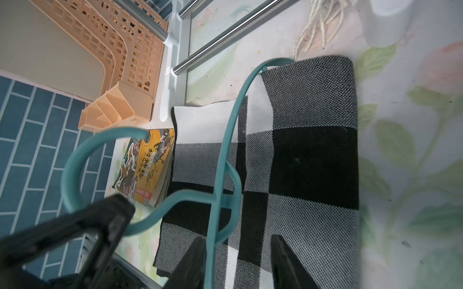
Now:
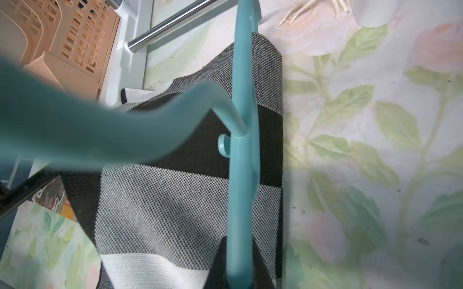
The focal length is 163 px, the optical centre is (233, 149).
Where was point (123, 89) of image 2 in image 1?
[172, 107]
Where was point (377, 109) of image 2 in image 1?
[377, 127]
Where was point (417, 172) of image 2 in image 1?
[408, 186]
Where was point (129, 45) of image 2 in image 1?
[174, 70]
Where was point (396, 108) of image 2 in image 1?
[396, 127]
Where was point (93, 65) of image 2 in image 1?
[148, 84]
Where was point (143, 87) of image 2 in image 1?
[185, 102]
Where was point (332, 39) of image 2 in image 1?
hidden
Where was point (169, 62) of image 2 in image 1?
[204, 80]
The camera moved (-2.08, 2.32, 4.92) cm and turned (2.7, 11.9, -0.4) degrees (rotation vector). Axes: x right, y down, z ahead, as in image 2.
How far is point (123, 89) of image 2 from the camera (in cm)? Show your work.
In image 1: (172, 107)
Lens distortion: small
With the camera's turn undone = (172, 107) rotated by (-2.7, -11.9, 0.4) degrees = (131, 110)
Disparity in y = 110 − 89 = 21 px
Pixels from centre = 110 − 149 = -39 px
Depth = (focal length × move down − pixels from centre × move ahead) ÷ disparity = (163 × 2.32 − (-39) × 4.92) ÷ 21 = (378.16 − (-191.88)) ÷ 21 = 570.04 ÷ 21 = 27.1 cm
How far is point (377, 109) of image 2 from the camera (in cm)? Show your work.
In image 1: (377, 127)
Lens distortion: small
With the camera's turn undone = (377, 127) rotated by (-2.7, -11.9, 0.4) degrees = (325, 138)
Disparity in x = 325 − 377 = -52 px
Pixels from centre = 325 − 233 = 92 px
Depth = (focal length × move right − pixels from centre × move ahead) ÷ disparity = (163 × (-2.08) − 92 × 4.92) ÷ (-52) = (-339.04 − 452.64) ÷ (-52) = -791.68 ÷ (-52) = 15.2 cm
